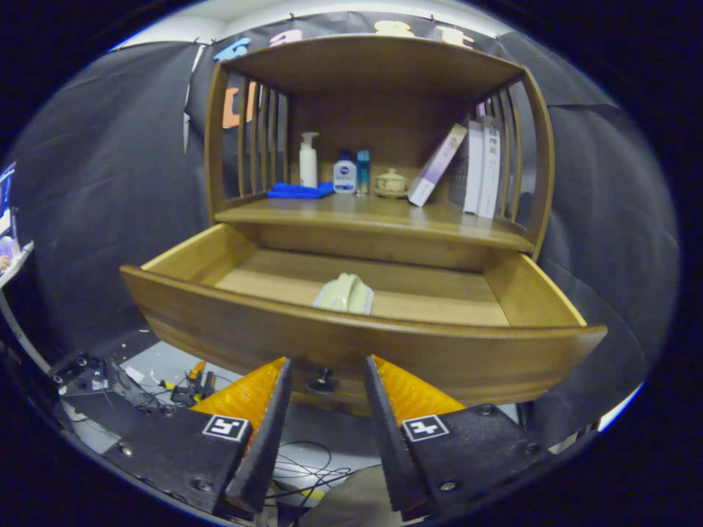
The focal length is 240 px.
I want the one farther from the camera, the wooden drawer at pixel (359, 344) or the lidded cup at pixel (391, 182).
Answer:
lidded cup
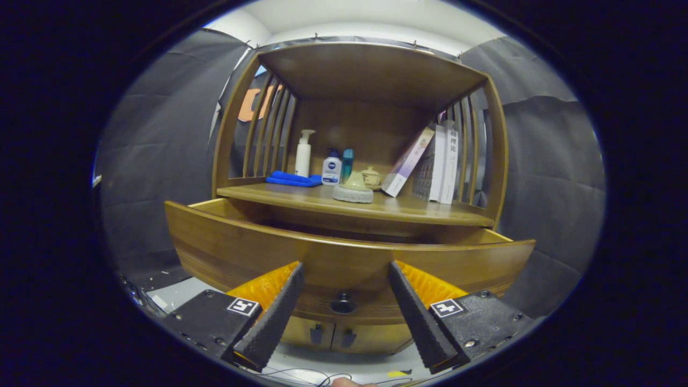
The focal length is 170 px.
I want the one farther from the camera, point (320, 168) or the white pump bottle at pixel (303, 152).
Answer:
point (320, 168)
